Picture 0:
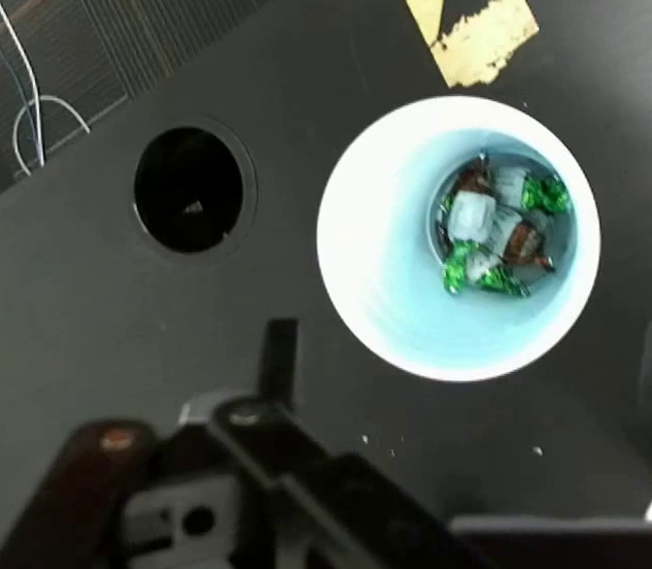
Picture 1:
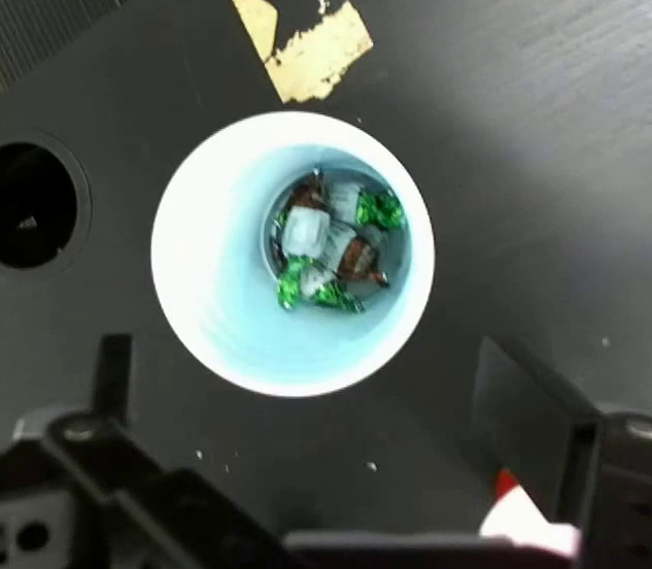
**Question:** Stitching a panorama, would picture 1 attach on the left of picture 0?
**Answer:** no

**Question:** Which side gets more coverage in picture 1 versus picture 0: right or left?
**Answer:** right

